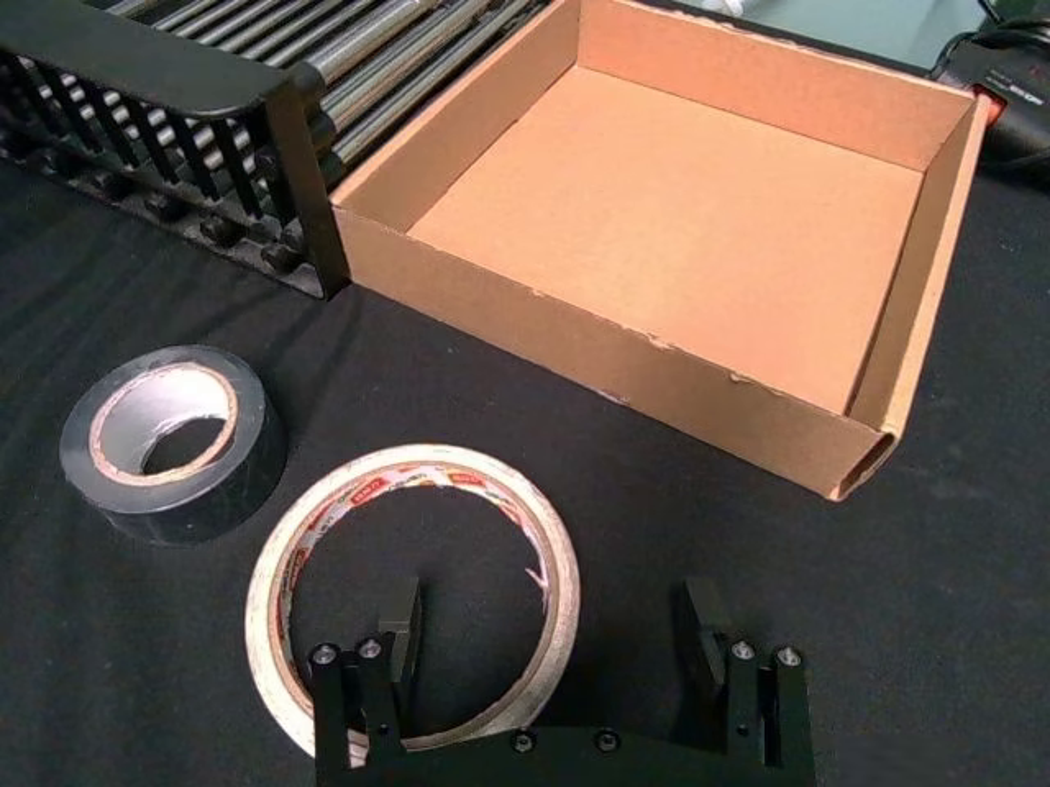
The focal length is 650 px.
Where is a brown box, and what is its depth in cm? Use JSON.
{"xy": [694, 213], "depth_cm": 28.5}
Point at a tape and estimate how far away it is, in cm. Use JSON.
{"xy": [187, 504], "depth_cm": 18.0}
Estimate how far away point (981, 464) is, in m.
0.215
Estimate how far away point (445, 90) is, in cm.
27.9
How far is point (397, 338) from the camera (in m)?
0.244
